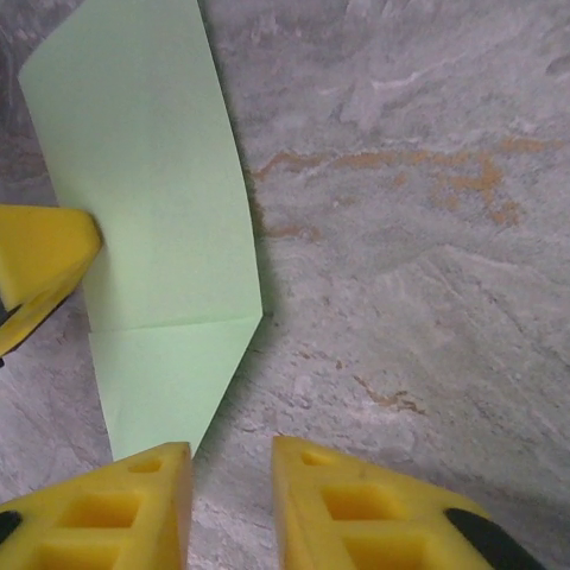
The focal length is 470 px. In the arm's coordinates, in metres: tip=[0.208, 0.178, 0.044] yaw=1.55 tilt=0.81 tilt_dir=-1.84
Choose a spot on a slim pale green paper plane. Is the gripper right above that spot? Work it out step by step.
Slim pale green paper plane: at (121, 86)
Going straight down, the gripper lands at: (321, 404)
Offset right in the image ≈ -0.071 m
Offset up in the image ≈ 0.082 m
Image right, in the arm's axes = (cos(yaw), sin(yaw)) = (cos(1.55), sin(1.55)) = (0.021, 1.000)
Image up, in the arm's axes = (-sin(yaw), cos(yaw)) = (-1.000, 0.021)
Move = offset right · image right + offset up · image up = -0.071 · (0.021, 1.000) + 0.082 · (-1.000, 0.021) = (-0.083, -0.069) m
Target = tip + move = (0.208, 0.178) + (-0.083, -0.069) = (0.125, 0.109) m
Length of the move = √((-0.083)² + (-0.069)²) = 0.108 m
Lined up (within 0.02 m)? 0.108 ≥ 0.02, so no
